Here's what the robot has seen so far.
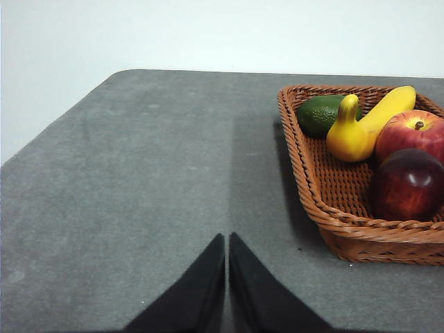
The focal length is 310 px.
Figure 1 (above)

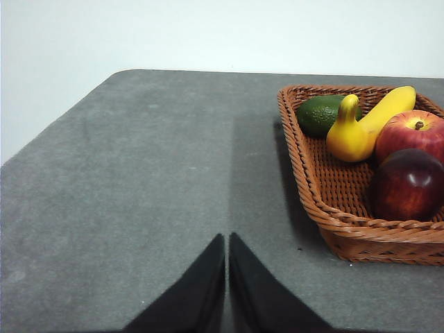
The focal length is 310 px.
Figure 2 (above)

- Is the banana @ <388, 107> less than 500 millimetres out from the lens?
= Yes
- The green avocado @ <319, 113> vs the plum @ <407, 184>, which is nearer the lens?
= plum
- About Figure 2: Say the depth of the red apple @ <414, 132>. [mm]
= 307
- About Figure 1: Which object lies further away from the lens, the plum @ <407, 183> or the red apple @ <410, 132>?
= red apple
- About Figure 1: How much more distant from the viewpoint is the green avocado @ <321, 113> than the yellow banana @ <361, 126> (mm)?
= 74
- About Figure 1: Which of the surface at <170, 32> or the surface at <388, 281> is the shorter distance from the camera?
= surface at <388, 281>
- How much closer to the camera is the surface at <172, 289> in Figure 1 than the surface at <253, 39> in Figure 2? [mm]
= 585
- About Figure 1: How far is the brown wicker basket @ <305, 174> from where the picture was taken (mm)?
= 263
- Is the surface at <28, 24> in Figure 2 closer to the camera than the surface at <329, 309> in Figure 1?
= No
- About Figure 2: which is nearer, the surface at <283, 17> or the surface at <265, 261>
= surface at <265, 261>
